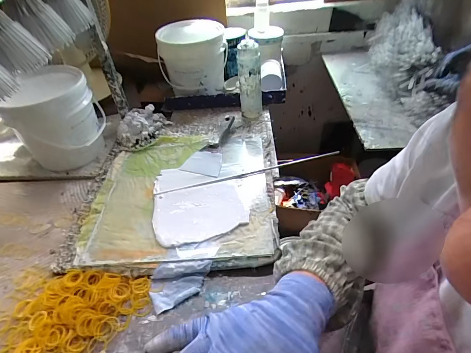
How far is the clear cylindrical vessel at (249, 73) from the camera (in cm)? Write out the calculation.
Opposite edges: (247, 38), (251, 119)
Actual span ≈ 22.5 cm
Span in the image = √((251 - 247)² + (119 - 38)²) = 81 px
Focal length ≈ 290 px
Distance from the camera = focal length · actual span / span in the image = 290 · 22.5 / 81 = 80.6 cm
